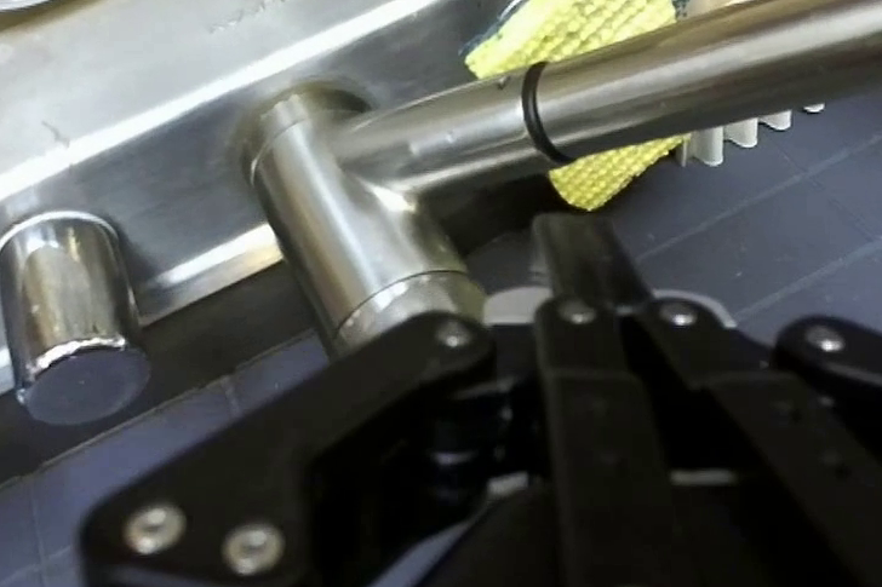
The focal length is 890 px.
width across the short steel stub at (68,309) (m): 0.04
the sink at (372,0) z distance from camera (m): 0.33
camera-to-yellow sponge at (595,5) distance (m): 0.31
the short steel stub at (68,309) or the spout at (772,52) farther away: short steel stub
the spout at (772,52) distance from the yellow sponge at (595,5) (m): 0.11
